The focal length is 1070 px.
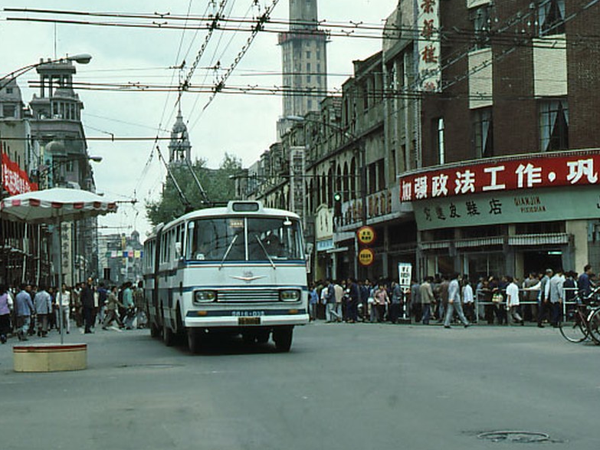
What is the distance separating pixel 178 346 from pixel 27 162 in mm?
45043

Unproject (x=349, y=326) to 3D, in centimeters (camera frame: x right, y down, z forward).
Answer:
(166, 341, 3559)

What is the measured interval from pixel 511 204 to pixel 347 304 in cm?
733

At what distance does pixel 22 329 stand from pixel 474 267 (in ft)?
61.1

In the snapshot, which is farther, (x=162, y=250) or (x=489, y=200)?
(x=489, y=200)

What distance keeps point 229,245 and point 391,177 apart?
1199 inches

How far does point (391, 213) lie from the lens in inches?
1928

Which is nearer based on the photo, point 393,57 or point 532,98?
point 532,98

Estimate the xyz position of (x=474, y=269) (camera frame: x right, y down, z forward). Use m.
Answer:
(6.93, 1.76, 42.06)

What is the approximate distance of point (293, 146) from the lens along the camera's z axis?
7953 centimetres

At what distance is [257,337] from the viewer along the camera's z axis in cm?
2501

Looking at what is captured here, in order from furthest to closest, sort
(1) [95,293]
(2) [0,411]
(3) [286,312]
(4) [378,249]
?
(4) [378,249], (1) [95,293], (3) [286,312], (2) [0,411]

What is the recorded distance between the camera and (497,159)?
130 ft

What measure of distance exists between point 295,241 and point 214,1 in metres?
6.43

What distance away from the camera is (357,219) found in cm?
5581

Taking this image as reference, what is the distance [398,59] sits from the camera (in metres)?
49.5

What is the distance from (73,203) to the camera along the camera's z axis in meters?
18.9

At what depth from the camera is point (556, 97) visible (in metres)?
38.5

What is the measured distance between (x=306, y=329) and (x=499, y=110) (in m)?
12.1

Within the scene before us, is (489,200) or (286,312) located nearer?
(286,312)

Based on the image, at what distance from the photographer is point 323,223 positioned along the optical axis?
67097 millimetres

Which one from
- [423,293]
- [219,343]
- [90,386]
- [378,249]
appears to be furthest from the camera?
[378,249]

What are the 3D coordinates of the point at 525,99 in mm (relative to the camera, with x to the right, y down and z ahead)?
(8290, -4630, 39027)
